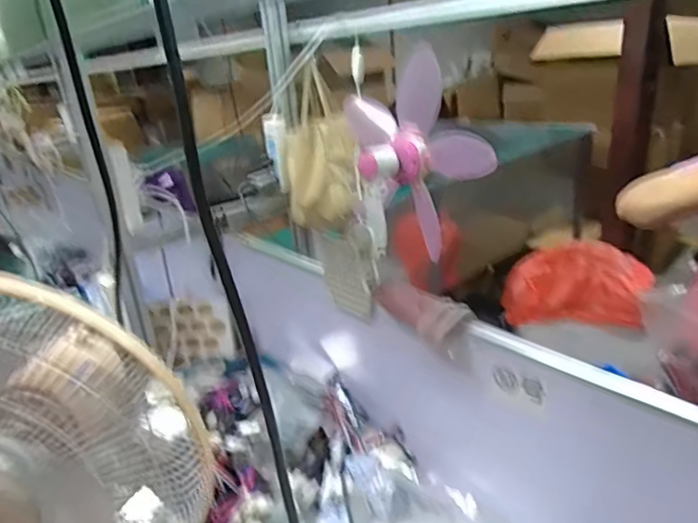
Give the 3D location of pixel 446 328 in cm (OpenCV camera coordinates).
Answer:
(12.4, 8.5, 64.7)

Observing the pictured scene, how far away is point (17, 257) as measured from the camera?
87.73 inches

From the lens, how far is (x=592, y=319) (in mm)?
1659

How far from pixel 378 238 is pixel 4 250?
2.137m

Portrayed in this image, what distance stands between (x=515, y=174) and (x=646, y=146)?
2.047 ft

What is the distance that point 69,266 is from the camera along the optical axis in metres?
2.130

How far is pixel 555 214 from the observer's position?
2.408 metres

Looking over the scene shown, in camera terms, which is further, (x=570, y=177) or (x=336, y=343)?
(x=570, y=177)

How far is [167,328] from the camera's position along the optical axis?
1109 mm

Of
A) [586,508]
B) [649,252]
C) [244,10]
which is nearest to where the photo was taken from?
[586,508]

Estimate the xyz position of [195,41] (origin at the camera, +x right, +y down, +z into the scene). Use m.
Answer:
(-0.416, -0.597, 1.372)

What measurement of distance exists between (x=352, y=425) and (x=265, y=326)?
0.371 m

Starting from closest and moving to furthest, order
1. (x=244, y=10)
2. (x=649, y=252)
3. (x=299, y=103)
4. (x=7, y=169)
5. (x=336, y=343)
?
1. (x=336, y=343)
2. (x=299, y=103)
3. (x=244, y=10)
4. (x=7, y=169)
5. (x=649, y=252)

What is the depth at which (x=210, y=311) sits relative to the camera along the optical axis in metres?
1.098

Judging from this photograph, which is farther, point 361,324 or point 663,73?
point 663,73

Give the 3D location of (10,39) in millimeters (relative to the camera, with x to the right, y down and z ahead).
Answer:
(-825, -542, 1237)

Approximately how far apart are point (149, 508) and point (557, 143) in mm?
2136

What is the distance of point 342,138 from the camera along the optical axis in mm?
1135

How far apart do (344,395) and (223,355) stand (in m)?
0.346

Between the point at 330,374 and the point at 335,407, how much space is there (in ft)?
0.264

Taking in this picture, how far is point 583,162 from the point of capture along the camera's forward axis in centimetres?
227.8

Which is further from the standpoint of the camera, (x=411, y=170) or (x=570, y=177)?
(x=570, y=177)

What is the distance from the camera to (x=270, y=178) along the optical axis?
1.181 meters
